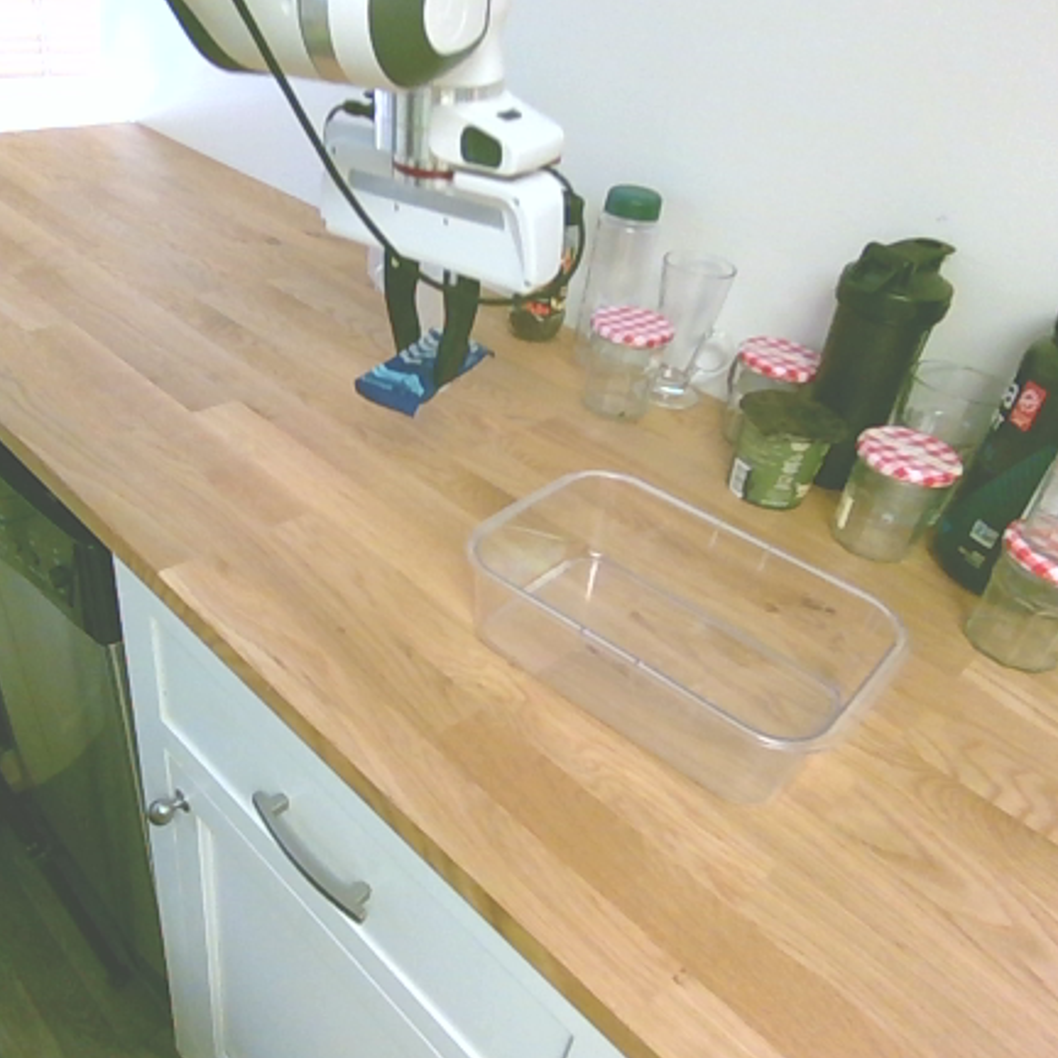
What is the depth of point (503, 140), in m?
0.591
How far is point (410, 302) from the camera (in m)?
0.728
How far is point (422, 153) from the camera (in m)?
0.618
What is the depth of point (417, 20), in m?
0.499
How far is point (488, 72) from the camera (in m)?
0.596
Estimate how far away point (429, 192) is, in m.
0.660
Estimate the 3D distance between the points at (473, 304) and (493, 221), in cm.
7.8
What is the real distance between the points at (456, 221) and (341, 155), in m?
0.109
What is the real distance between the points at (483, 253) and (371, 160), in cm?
11.0
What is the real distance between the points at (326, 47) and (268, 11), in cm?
3.8
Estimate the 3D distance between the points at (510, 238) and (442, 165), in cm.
6.7
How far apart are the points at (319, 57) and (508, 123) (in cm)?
13.1
